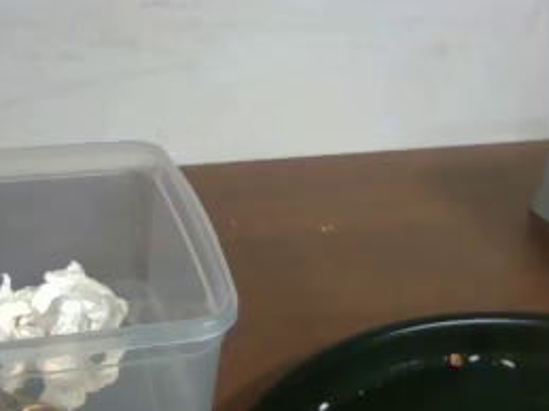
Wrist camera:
viewer distance to the spot at pixel x=342, y=225 - 0.56m
the spot at pixel x=323, y=162 compared to the spot at pixel x=138, y=204, nearer - the spot at pixel x=138, y=204
nearer of the spot at pixel x=18, y=248 and the spot at pixel x=274, y=229 - the spot at pixel x=18, y=248
estimated depth of the spot at pixel x=537, y=369 - 0.40m
